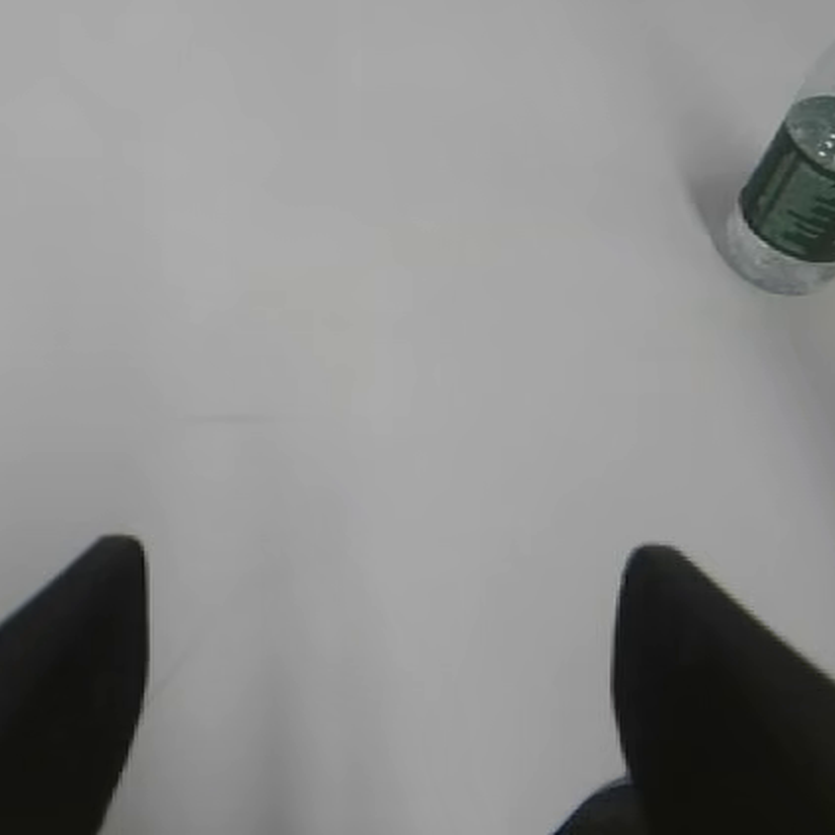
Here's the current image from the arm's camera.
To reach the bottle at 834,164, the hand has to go right.
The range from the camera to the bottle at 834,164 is 41 cm.
